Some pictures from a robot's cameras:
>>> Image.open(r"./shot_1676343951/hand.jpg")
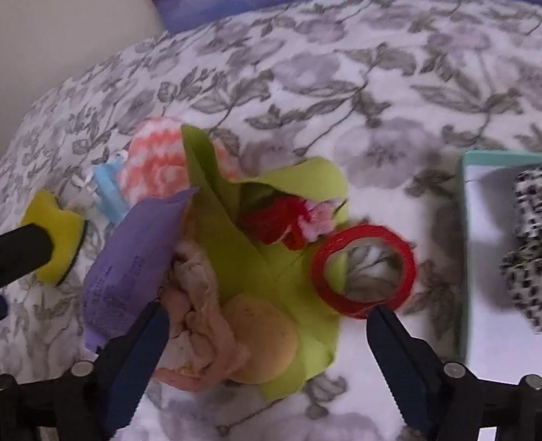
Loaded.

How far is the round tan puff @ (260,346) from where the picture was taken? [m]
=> 0.152 m
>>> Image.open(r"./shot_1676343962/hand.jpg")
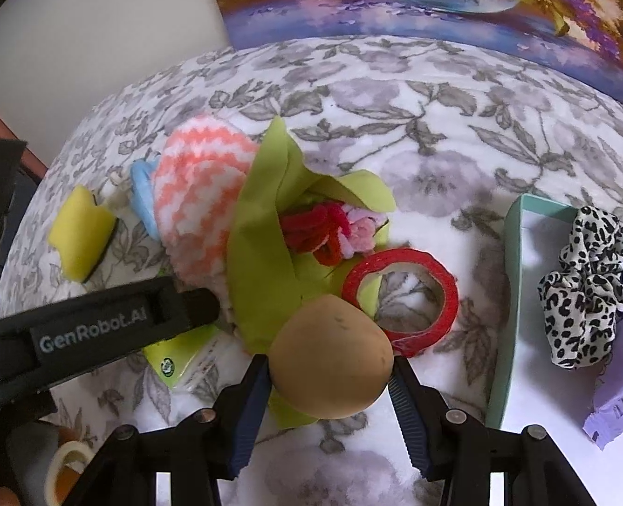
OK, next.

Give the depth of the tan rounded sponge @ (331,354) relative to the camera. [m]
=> 0.098 m
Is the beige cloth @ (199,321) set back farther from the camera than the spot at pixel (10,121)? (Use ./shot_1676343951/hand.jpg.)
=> No
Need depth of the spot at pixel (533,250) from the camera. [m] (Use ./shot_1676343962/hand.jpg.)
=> 0.134 m
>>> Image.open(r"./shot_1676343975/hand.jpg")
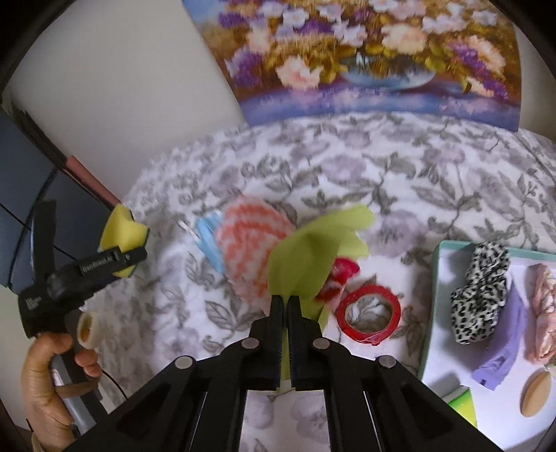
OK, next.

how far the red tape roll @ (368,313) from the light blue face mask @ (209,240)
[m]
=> 0.203 m
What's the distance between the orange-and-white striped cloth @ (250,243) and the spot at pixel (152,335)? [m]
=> 0.233 m
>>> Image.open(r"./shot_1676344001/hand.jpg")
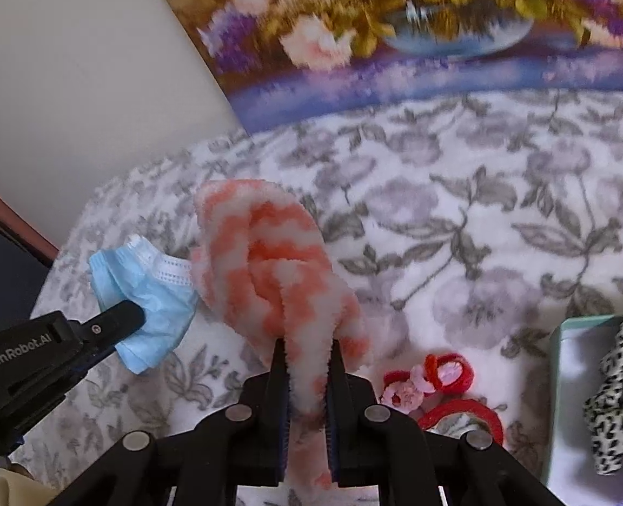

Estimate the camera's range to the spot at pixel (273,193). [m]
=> 0.135 m
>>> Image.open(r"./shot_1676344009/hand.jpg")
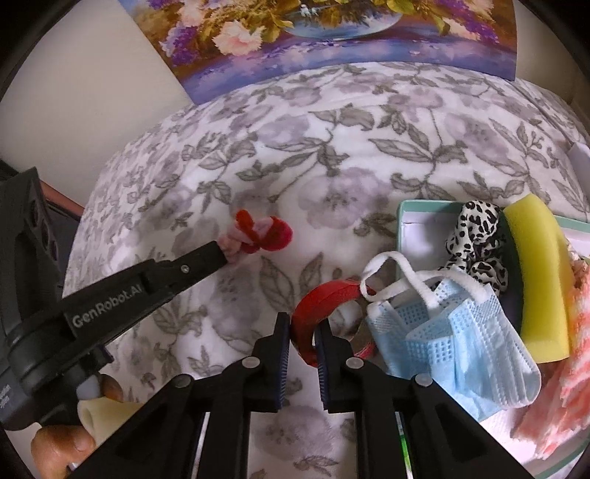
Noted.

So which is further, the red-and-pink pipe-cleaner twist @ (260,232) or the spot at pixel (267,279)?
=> The spot at pixel (267,279)
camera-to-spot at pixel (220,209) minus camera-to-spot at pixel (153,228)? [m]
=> -0.037 m
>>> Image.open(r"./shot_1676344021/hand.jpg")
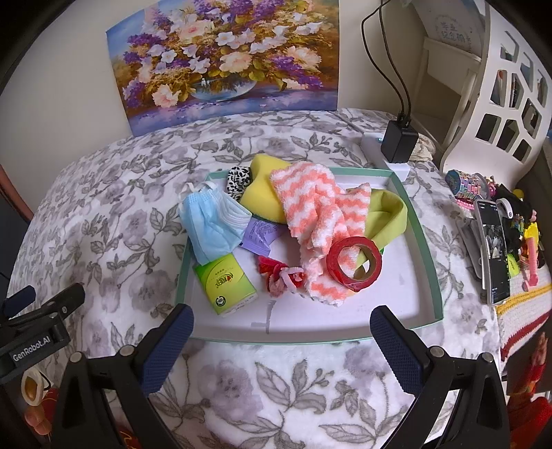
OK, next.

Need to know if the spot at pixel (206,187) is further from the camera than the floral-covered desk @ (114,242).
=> No
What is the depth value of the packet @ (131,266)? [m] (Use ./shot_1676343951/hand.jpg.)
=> 0.131 m
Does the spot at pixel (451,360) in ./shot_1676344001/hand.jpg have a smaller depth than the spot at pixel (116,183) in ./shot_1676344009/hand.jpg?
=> Yes
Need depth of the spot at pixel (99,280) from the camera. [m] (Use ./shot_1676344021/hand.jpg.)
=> 0.245 m
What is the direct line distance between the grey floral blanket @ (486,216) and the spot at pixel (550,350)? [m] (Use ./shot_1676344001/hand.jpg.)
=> 0.115 m
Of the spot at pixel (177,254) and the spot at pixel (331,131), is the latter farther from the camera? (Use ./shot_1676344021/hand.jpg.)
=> Yes
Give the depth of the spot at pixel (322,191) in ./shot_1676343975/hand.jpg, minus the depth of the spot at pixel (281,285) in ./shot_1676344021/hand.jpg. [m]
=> 0.064 m
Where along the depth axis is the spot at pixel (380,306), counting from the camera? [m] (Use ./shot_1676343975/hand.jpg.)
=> 0.180 m
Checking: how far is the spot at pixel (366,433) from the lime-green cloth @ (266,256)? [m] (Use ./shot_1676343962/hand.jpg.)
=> 0.104 m
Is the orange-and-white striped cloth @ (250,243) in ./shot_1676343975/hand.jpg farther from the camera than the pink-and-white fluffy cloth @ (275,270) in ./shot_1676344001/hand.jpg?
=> Yes
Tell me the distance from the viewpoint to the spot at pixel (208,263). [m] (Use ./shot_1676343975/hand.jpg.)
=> 0.287 m
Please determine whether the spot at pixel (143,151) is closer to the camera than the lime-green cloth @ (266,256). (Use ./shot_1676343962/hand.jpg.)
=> No
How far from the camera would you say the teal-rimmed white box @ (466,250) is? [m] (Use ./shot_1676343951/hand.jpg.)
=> 0.134 m
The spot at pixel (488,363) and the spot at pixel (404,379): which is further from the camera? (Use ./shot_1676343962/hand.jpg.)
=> The spot at pixel (488,363)
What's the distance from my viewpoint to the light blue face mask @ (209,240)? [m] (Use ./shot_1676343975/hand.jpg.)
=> 0.260 m
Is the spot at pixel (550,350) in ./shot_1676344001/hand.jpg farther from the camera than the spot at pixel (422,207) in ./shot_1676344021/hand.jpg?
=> No
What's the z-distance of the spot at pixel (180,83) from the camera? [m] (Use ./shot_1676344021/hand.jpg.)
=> 0.379 m
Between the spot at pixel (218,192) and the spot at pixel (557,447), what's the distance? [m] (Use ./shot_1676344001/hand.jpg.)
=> 0.232 m
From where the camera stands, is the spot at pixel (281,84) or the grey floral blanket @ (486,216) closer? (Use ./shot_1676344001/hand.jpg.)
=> The grey floral blanket @ (486,216)
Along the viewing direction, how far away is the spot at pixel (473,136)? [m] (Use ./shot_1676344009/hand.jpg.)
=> 0.152 m
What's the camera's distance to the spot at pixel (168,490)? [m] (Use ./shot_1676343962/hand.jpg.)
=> 0.124 m
